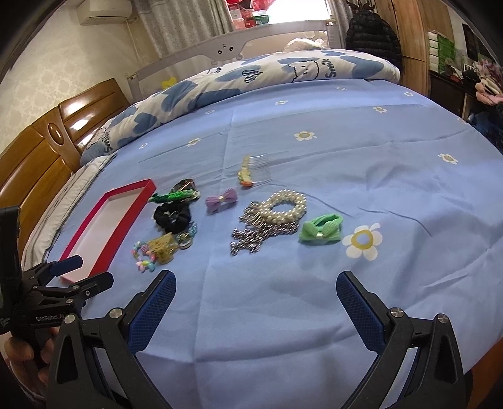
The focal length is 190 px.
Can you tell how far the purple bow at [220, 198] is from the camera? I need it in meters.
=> 0.296 meters
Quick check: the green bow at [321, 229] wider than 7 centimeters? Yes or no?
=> no
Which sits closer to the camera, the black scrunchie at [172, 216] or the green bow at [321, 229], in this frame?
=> the green bow
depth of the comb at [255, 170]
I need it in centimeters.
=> 36.9 centimeters
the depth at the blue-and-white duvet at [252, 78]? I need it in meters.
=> 0.775 meters
